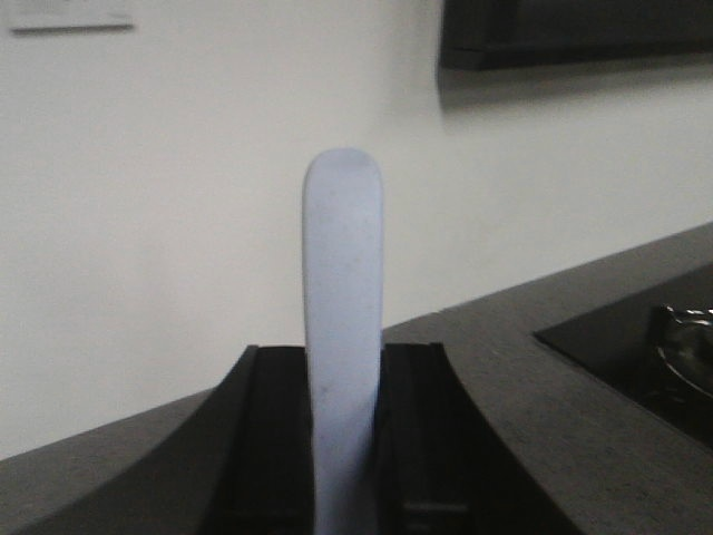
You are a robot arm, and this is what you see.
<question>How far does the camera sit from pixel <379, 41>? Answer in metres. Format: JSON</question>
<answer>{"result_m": 0.561}</answer>
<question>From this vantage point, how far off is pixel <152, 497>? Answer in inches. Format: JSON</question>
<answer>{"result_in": 2.6}</answer>
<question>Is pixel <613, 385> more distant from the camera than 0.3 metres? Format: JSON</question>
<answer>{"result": true}</answer>
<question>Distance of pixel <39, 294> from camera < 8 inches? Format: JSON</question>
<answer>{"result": false}</answer>
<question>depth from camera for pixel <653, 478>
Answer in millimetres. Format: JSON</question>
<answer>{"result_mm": 479}</answer>
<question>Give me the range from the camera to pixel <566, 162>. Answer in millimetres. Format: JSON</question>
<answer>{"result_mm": 774}</answer>
